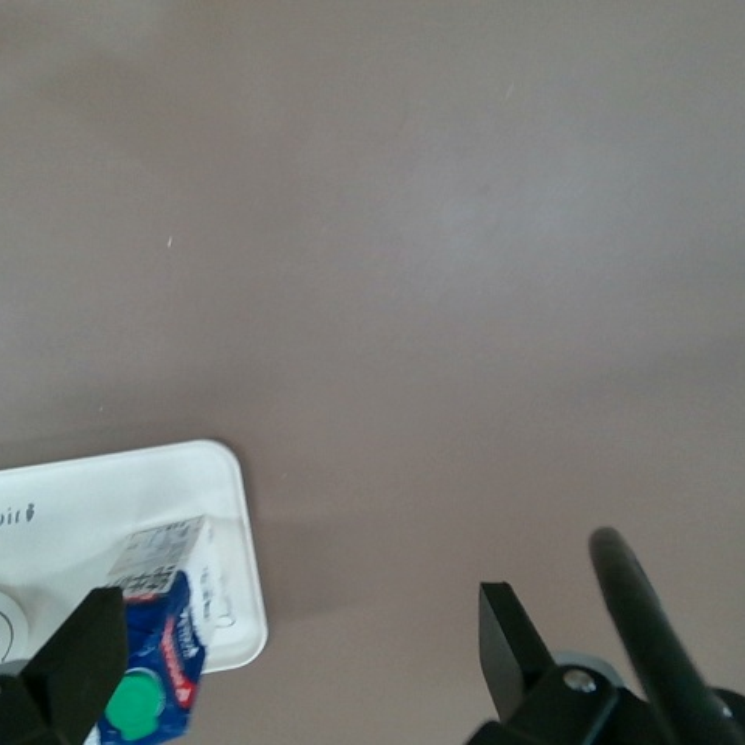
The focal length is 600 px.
Given the gripper's current pointing direction, how far ahead of the fingertips is the milk seen at <152, 660> (centimetres)? -> 19.2 centimeters
How far left/right must the TCP travel to sit in line with the milk seen at <152, 660> (centimetres)? -> Left 10.5 centimeters
